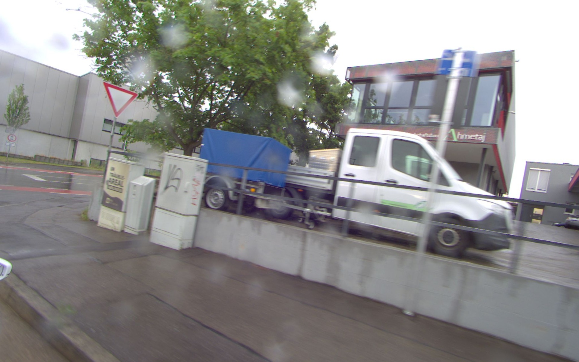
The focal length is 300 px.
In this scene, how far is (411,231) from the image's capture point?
18.9 feet

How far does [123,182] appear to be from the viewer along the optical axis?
5.96 m

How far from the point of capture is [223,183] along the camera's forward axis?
19.8ft

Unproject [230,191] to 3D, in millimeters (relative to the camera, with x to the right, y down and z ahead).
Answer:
(-1068, 37, 5303)

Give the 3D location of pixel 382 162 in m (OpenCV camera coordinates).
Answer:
(1.89, -0.53, 6.12)

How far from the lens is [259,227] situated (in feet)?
15.7

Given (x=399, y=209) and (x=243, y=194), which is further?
(x=399, y=209)

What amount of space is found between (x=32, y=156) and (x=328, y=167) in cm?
4178

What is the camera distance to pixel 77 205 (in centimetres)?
975

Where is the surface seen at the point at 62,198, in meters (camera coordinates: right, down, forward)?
(-8.15, 0.32, 10.63)

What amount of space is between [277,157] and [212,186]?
140 centimetres

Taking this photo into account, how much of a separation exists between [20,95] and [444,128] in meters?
36.2

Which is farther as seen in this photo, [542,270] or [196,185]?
[542,270]

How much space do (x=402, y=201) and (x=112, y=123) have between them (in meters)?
41.8

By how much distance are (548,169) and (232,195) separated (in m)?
44.6

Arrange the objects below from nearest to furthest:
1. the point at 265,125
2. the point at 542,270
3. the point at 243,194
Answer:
the point at 243,194 < the point at 542,270 < the point at 265,125

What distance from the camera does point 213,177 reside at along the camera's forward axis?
587 centimetres

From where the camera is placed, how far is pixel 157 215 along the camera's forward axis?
5.43 meters

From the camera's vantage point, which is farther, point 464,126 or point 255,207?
point 255,207

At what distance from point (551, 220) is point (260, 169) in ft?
143

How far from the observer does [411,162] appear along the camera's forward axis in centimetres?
573

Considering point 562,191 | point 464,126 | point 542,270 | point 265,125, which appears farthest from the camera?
point 562,191

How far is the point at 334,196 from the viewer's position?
7003mm
